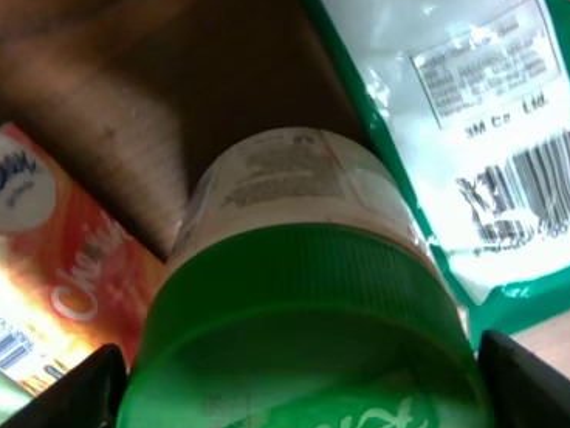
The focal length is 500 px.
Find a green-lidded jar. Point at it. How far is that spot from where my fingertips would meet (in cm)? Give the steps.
Where the fingertips would meet: at (289, 381), depth: about 9.5 cm
Green-lidded jar: at (304, 376), depth: about 7.8 cm
Forward = object depth - fingertip depth = 7.8 - 9.5 = -1.7 cm
Right of the fingertips: about 0.2 cm
Down from the fingertips: about -0.7 cm
Total distance = sqrt(forward^2 + right^2 + down^2) = sqrt((-1.7)^2 + 0.2^2 + (-0.7)^2) = 1.8 cm
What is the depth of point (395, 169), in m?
0.146
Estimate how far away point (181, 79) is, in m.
0.142
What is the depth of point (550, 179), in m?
0.143
